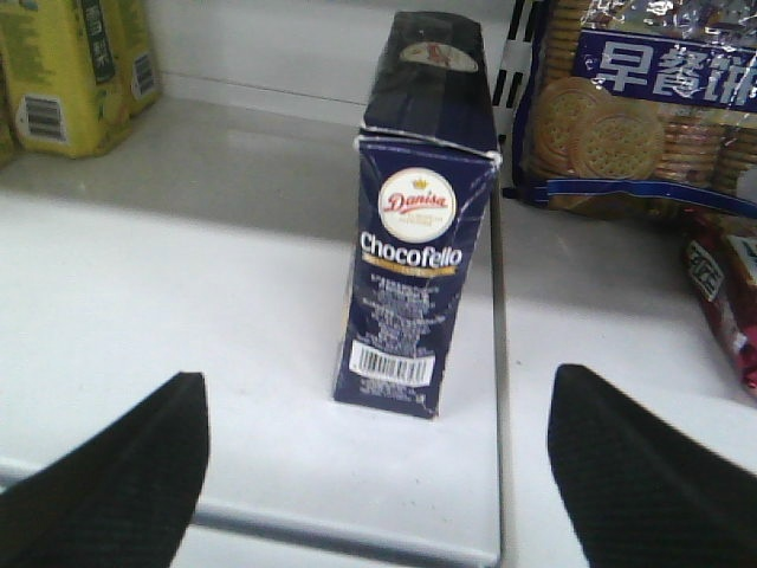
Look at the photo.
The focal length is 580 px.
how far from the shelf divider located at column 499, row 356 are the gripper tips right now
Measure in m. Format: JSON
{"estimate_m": 0.170}
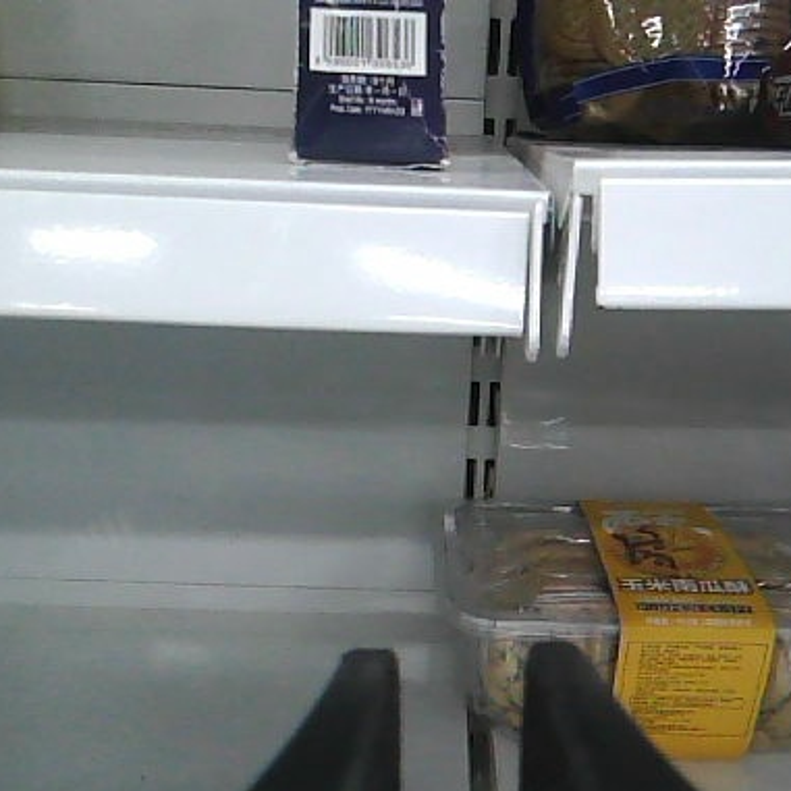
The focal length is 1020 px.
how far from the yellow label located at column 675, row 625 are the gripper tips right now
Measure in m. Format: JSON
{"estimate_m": 0.377}
